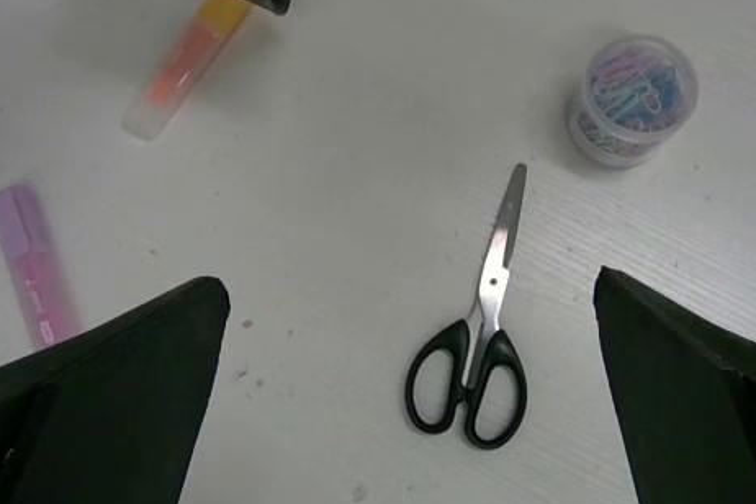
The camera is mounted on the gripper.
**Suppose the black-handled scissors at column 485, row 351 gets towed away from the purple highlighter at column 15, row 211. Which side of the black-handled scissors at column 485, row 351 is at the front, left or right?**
Right.

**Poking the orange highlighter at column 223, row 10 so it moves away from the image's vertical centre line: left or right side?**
Right.

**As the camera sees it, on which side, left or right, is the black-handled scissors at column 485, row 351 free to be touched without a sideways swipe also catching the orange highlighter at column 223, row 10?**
Right.

